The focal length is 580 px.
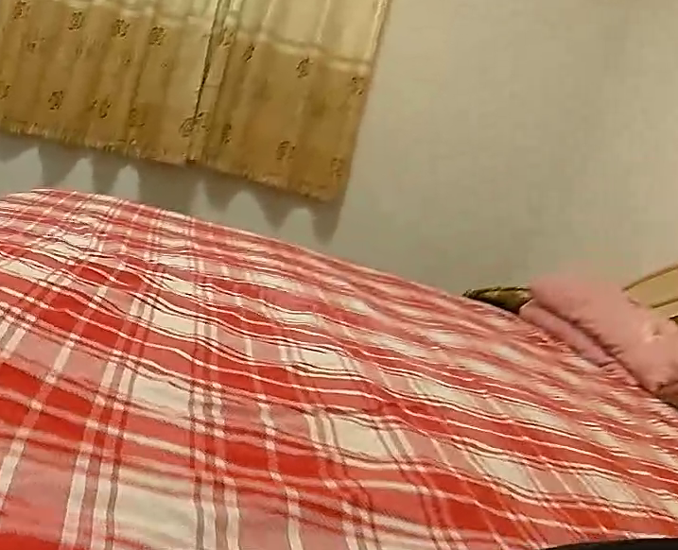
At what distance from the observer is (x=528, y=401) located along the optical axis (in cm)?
81.1

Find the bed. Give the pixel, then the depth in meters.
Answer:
[2,430], 0.276 meters

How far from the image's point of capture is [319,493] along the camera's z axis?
366 millimetres

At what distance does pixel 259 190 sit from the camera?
2352mm

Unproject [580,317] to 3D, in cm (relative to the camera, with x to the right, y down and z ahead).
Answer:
(69.5, 8.5, 157.7)

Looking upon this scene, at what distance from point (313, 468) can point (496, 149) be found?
2364mm

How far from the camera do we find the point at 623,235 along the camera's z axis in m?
2.20

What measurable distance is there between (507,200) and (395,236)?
56.3 cm

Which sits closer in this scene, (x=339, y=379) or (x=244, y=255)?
(x=339, y=379)

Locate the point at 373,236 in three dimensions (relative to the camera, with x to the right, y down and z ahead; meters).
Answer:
(0.148, -0.165, 2.496)

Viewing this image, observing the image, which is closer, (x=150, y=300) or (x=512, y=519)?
(x=512, y=519)

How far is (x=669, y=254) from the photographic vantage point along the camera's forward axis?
1.91 meters

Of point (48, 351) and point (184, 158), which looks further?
point (184, 158)

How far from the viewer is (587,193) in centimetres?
254.3

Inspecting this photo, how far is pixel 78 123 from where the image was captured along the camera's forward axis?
6.723ft

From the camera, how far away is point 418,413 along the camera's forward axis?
595mm

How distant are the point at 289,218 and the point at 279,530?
2.14 m

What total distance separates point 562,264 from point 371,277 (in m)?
1.56
